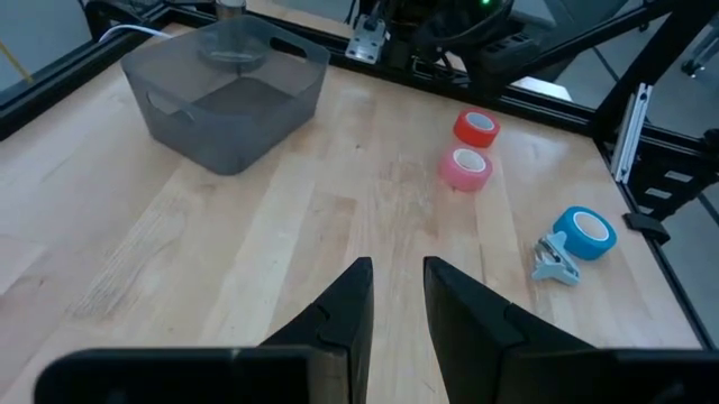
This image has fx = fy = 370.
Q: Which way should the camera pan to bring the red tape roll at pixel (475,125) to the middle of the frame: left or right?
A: right
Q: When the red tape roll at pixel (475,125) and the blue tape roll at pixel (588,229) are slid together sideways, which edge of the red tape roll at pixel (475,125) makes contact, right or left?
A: right
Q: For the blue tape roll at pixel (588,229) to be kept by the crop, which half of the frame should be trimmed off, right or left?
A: left
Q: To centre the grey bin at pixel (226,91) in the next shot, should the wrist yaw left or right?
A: left
